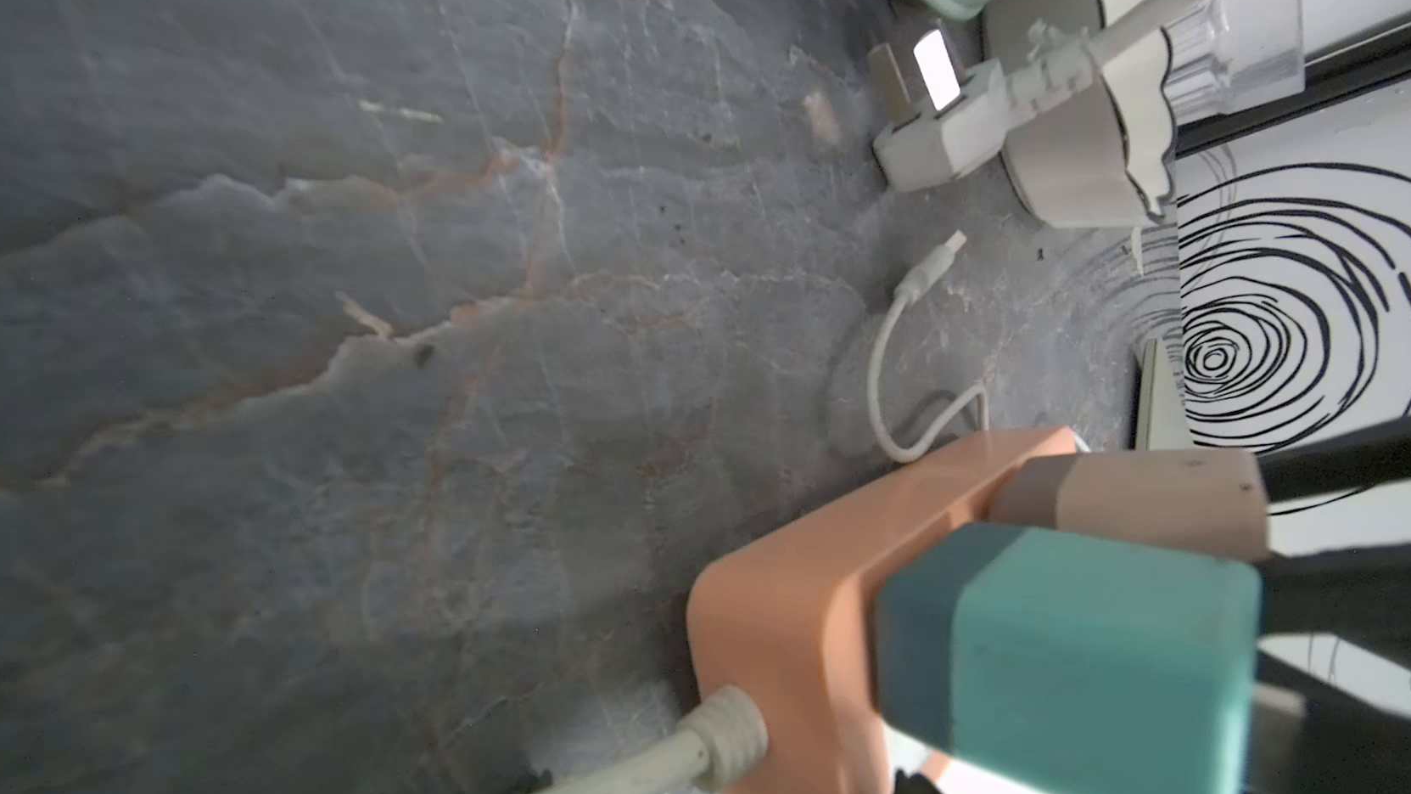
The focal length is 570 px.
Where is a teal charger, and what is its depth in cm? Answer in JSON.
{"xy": [1065, 653], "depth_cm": 7.7}
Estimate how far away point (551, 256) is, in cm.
10.2
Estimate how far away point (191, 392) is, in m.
0.069
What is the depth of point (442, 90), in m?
0.090
